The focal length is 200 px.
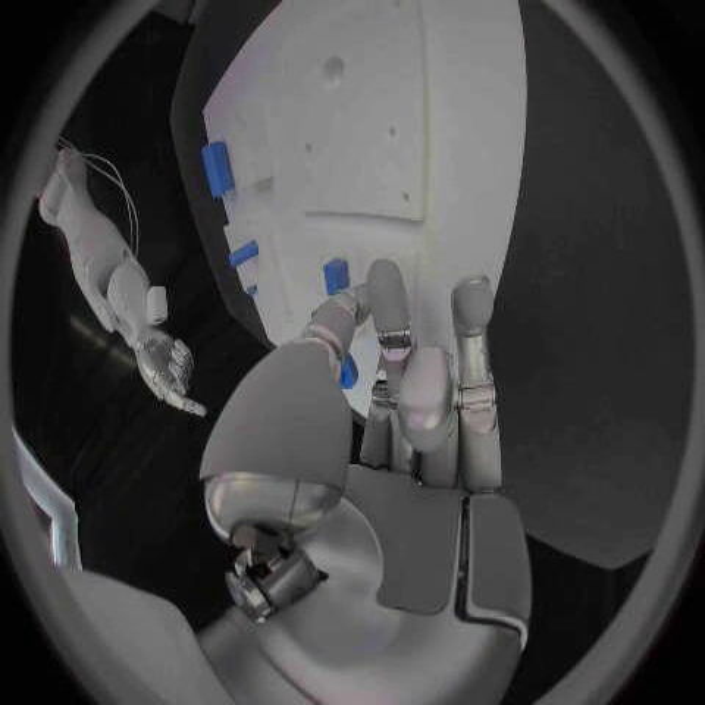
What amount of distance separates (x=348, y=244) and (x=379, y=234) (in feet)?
0.091

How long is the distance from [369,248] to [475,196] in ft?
0.251

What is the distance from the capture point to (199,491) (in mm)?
610

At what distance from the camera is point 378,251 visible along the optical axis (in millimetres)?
134

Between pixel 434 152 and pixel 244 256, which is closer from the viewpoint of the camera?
pixel 434 152

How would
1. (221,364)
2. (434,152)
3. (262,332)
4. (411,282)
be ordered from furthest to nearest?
(221,364) > (262,332) > (411,282) > (434,152)

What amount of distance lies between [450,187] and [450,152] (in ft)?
0.052

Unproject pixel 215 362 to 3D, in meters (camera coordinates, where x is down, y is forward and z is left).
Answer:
(0.037, 1.059, 0.856)

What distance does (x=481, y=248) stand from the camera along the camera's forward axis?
3.77 inches

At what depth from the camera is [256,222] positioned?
7.98 inches

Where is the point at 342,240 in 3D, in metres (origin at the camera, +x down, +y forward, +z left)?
(-0.072, 0.148, 0.009)

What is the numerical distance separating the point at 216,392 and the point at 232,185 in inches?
38.63

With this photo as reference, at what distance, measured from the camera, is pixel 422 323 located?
0.148 metres

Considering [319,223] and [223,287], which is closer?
[319,223]

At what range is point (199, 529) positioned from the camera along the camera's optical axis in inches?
20.41

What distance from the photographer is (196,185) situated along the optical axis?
0.928ft

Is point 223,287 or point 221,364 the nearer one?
point 223,287

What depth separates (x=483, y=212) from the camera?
0.085 metres

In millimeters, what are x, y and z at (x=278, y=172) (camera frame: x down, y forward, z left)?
(-137, 151, 72)

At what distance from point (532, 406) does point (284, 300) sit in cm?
28.3

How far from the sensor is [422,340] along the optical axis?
155 millimetres

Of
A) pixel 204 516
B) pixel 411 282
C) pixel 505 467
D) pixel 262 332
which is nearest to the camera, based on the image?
pixel 411 282

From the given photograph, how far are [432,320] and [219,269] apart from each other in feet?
1.589
